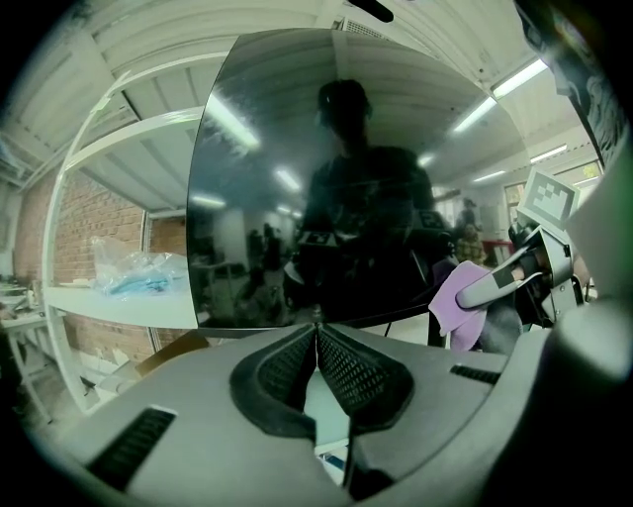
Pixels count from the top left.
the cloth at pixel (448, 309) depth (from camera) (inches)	5.4
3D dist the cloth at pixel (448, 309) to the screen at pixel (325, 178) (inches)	8.4
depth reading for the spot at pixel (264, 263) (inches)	6.2
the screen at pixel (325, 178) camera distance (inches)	6.2
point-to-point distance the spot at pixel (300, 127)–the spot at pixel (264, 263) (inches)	6.8
